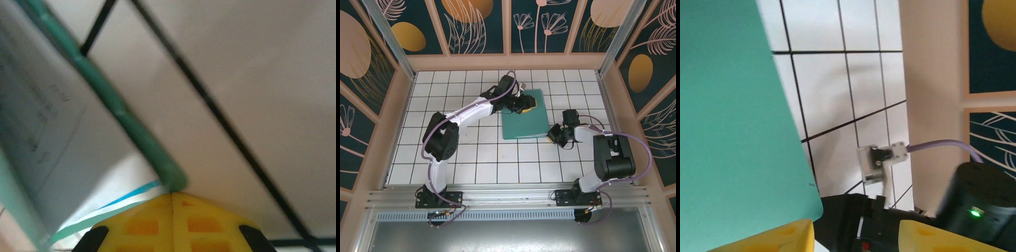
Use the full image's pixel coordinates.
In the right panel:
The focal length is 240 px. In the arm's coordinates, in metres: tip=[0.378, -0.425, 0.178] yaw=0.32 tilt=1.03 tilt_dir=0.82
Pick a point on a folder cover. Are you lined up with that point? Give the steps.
Folder cover: pixel (722, 119)
Going straight down, the gripper lands at: (691, 185)
Error right in the image ≈ 0.022 m
Error up in the image ≈ 0.052 m
Image right, in the arm's axes = (cos(yaw), sin(yaw)) = (cos(0.32), sin(0.32)) = (0.949, 0.315)
Image up, in the arm's axes = (-sin(yaw), cos(yaw)) = (-0.315, 0.949)
Move = error right × image right + error up × image up = 0.022 × (0.949, 0.315) + 0.052 × (-0.315, 0.949) = (0.004, 0.056) m
Goal = tip + move = (0.378, -0.425) + (0.004, 0.056) = (0.382, -0.369) m
Distance to move = √(0.004² + 0.056²) = 0.056 m
Lined up (within 0.02 m)? 0.056 ≥ 0.02, so no
